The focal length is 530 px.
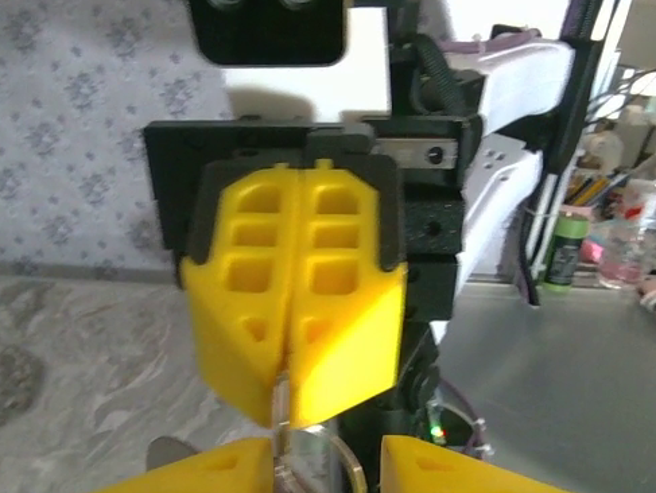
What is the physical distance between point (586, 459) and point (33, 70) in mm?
746

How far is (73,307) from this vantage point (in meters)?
0.631

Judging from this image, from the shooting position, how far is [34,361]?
0.543 metres

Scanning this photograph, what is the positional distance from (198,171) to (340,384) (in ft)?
0.279

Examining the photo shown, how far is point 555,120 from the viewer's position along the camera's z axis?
1.532 ft

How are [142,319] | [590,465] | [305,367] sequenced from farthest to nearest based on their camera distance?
1. [142,319]
2. [590,465]
3. [305,367]

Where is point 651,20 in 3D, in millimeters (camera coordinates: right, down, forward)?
(2086, -1455, 3482)

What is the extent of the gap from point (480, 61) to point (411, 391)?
0.796ft

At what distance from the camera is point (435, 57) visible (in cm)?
25.9

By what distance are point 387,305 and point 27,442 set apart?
18.48 inches

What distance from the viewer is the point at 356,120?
0.174 meters

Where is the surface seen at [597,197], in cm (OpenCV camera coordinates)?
(37.9, -6.9, 75.0)

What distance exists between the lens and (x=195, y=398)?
0.522 metres

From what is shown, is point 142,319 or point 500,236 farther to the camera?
point 500,236

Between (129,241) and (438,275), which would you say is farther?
(129,241)

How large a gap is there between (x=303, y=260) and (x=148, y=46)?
1.973 ft

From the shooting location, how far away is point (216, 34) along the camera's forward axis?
0.138 meters

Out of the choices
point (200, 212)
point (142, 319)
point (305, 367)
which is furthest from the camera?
point (142, 319)

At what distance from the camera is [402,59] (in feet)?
0.834

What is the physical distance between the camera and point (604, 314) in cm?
72.5

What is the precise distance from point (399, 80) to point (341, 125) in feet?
0.371

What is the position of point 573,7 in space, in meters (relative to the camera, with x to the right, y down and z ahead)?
(0.282, -0.275, 0.620)

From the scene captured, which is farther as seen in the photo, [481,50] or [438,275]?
[481,50]
